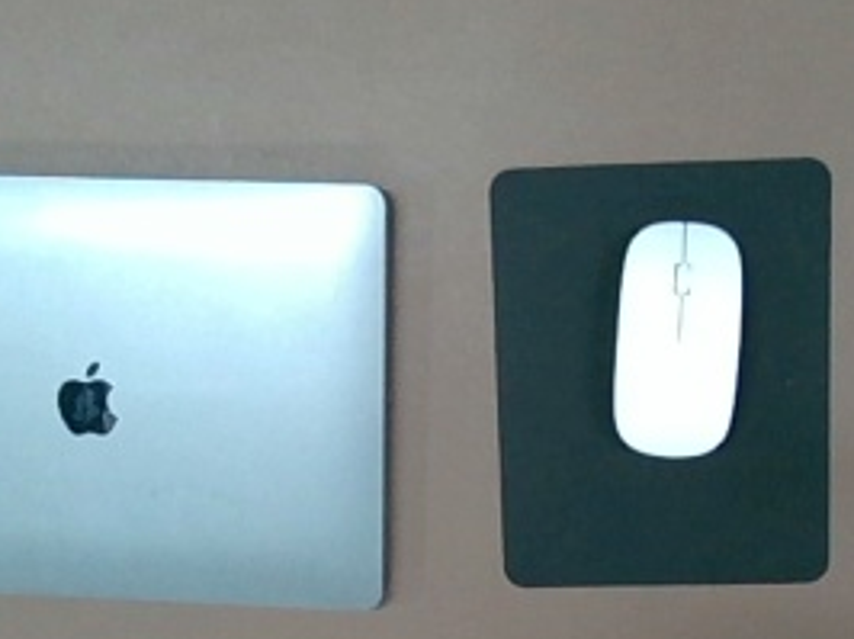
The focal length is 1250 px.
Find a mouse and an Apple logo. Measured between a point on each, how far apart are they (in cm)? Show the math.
Mouse: pixel (682, 271), depth ~ 59.4 cm
Apple logo: pixel (81, 399), depth ~ 62.1 cm
Gap across the image ~ 30.3 cm
Depth gap = 62.1 - 59.4 = 2.7 cm
Straight-line distance = sqrt(gap across the image**2 + depth gap**2) = sqrt(30.3**2 + 2.7**2) = 30.4 cm
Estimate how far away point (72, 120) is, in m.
0.607
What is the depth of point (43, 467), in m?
0.629
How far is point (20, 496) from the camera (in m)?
0.634
